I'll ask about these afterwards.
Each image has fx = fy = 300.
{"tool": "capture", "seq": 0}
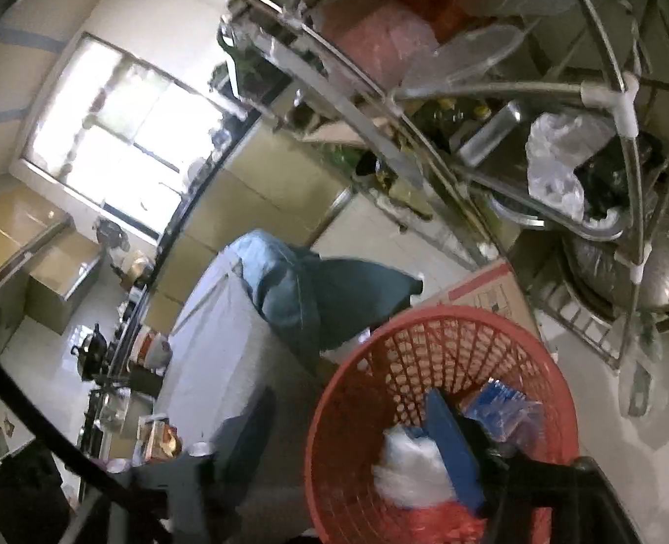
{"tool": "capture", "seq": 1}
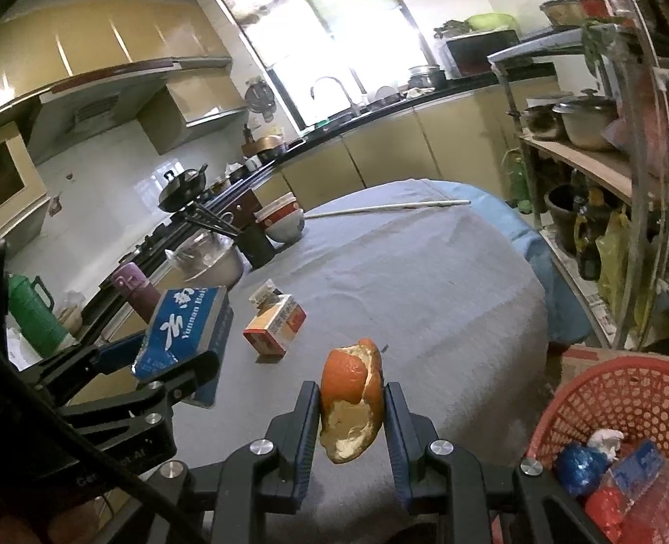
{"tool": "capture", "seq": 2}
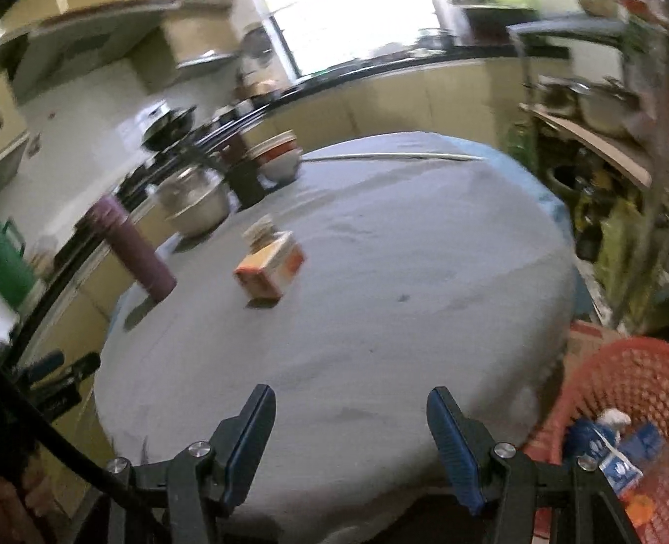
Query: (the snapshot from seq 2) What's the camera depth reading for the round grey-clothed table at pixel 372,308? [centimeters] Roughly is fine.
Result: 30 cm
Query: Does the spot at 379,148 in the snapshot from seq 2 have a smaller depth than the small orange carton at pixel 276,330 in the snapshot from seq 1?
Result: no
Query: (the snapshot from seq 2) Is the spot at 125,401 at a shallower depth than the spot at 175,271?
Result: yes
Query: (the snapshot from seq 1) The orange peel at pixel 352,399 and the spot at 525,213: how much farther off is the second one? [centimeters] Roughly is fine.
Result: 134 cm
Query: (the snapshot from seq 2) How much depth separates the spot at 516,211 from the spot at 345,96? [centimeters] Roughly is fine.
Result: 113 cm
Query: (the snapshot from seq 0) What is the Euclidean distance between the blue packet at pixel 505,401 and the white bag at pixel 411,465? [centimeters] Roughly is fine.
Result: 11 cm
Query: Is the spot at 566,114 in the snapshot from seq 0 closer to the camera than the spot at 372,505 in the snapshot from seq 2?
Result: no
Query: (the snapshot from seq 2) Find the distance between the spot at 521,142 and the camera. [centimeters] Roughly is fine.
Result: 126 cm
